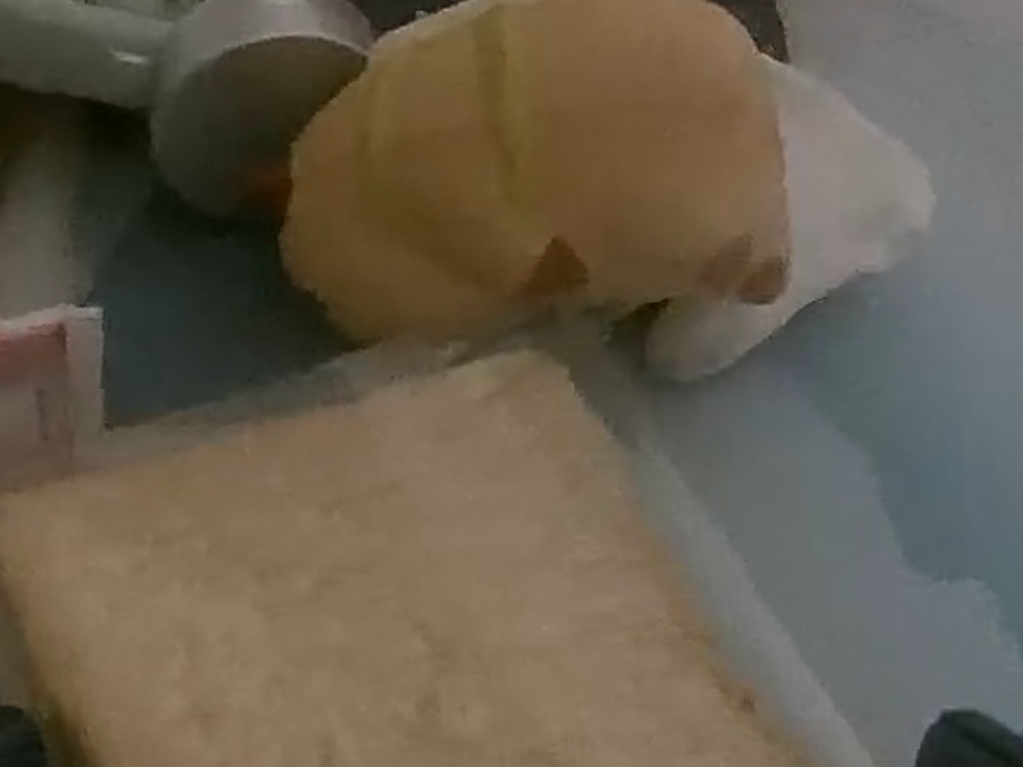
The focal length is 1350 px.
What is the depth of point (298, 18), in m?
0.195
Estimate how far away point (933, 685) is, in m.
0.180
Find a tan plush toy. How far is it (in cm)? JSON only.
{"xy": [532, 150], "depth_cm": 16.7}
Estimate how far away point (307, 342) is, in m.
0.207
